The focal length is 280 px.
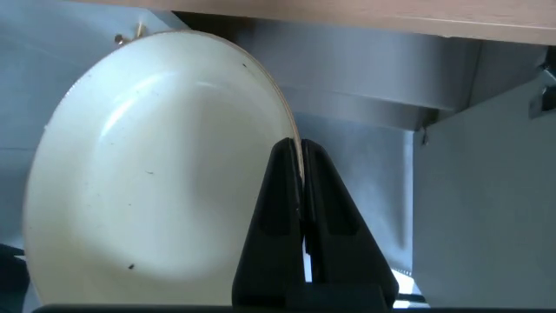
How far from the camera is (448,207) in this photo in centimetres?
51.7

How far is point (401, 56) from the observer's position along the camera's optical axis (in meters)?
0.48

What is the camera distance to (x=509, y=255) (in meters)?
0.33

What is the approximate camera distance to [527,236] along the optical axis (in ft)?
0.98

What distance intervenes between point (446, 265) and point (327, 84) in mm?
394

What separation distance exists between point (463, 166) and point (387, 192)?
42.4 centimetres

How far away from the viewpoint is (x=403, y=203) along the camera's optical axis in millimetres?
859

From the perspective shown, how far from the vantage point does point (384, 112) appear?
29.65 inches

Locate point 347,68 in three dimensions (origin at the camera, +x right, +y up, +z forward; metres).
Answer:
(0.123, 0.154, 0.506)

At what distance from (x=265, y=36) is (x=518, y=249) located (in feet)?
1.62

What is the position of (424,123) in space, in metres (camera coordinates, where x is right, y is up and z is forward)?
(0.371, 0.081, 0.721)

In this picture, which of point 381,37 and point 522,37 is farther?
point 381,37

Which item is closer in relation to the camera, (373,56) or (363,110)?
(373,56)

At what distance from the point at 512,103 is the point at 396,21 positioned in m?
0.29

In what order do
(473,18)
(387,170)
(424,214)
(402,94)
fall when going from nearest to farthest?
(473,18)
(402,94)
(424,214)
(387,170)

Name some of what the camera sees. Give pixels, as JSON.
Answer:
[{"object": "shallow round cream plate", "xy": [156, 174]}]

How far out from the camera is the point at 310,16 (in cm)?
15.9

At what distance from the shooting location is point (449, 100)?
1.531 ft
